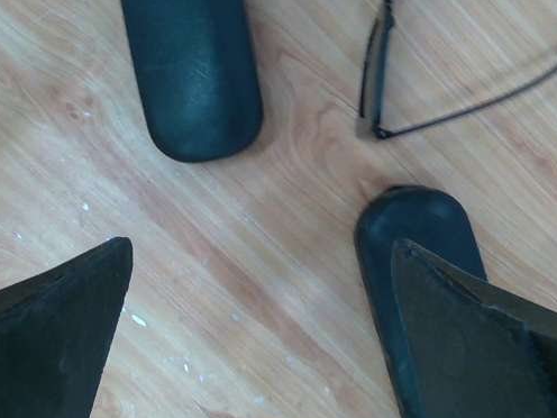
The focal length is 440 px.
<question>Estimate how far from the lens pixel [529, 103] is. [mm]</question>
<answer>It's roughly 253 mm from the lens.</answer>
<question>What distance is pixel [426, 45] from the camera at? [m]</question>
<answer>Roughly 0.247 m.</answer>
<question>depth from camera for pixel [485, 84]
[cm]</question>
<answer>Approximately 25.1 cm.</answer>
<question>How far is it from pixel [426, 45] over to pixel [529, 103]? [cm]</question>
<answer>Roughly 7.1 cm in a straight line.</answer>
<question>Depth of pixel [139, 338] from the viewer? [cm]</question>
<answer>The depth is 25.0 cm.</answer>
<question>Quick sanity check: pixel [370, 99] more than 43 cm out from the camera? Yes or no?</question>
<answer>No</answer>
